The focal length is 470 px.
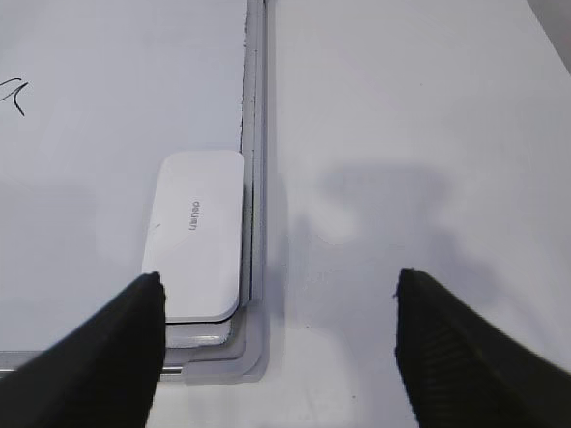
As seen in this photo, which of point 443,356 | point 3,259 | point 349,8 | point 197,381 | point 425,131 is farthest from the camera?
point 349,8

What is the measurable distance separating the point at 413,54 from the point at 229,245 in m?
0.29

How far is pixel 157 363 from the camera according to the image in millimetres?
114

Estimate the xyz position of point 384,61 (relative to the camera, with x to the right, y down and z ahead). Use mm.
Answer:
(97, -151, 466)

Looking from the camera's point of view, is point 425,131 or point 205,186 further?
point 425,131

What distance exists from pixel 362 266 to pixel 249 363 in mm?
108

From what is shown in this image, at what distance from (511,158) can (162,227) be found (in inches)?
11.22

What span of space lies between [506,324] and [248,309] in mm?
169

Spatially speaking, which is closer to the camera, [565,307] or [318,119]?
[565,307]

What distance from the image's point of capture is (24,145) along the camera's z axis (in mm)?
399

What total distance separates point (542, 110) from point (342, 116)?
0.583 ft

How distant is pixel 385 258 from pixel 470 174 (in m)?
0.11

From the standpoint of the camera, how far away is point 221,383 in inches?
11.54

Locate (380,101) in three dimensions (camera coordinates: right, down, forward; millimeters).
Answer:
(87, -103, 434)

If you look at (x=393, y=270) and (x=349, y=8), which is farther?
(x=349, y=8)

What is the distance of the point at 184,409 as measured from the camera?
11.43 inches

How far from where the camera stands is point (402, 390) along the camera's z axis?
29.4cm

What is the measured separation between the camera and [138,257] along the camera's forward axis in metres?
0.34

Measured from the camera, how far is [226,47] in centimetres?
46.7

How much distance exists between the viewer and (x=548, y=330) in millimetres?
313

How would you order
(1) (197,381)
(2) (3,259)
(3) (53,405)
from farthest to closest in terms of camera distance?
(2) (3,259) → (1) (197,381) → (3) (53,405)

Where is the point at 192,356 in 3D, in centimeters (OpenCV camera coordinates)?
(-5.6, 8.7, 29.1)

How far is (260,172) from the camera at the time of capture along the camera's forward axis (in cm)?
38.2
